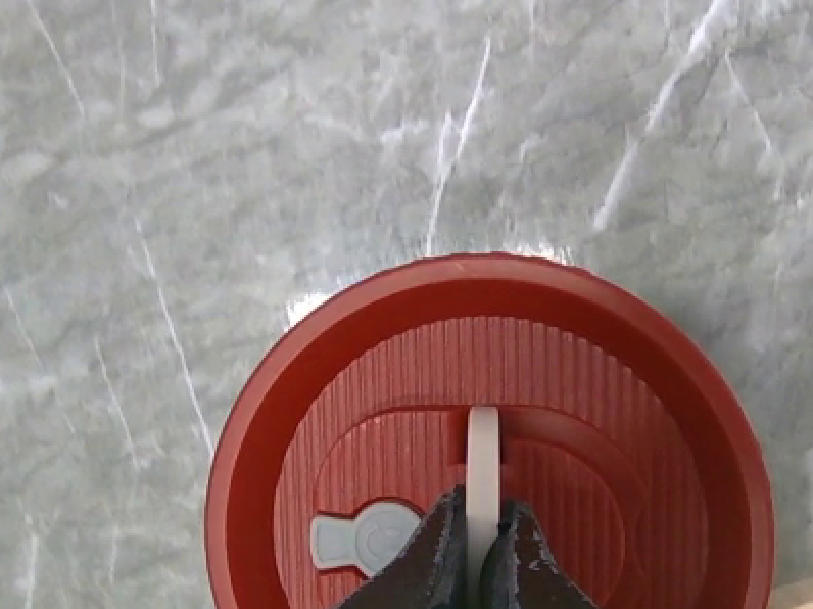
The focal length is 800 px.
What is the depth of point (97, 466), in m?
0.230
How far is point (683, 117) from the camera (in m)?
0.212
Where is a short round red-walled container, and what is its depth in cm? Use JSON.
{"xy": [632, 450], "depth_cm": 16.4}
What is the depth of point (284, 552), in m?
0.163
